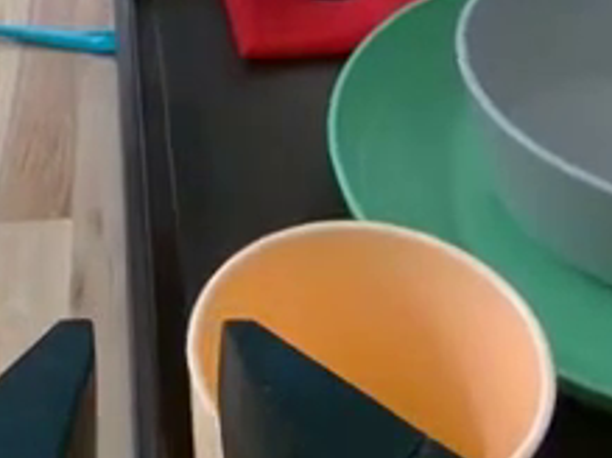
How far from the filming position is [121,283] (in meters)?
0.364

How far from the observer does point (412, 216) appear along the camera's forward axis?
382mm

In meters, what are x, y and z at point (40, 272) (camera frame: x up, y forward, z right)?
(-0.018, 0.365, -0.110)

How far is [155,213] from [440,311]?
0.148 meters

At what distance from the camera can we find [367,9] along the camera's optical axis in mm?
491

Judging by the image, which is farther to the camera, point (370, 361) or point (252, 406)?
point (370, 361)

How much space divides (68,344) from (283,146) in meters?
0.335

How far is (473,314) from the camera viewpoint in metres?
0.258

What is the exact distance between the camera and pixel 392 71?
1.360 feet

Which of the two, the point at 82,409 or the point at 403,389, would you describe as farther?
the point at 403,389

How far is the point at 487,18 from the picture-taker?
383 mm

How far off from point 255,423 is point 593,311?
28.8 centimetres

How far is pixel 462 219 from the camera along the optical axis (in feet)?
1.282

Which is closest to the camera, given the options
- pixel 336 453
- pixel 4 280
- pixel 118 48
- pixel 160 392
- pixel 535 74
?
pixel 336 453

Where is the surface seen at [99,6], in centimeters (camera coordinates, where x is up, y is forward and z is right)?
(12.8, 50.6, -11.7)

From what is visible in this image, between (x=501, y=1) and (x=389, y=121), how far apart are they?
6.4 centimetres

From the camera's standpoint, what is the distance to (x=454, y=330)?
267 millimetres

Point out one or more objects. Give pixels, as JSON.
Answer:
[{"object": "cup", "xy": [359, 358]}]
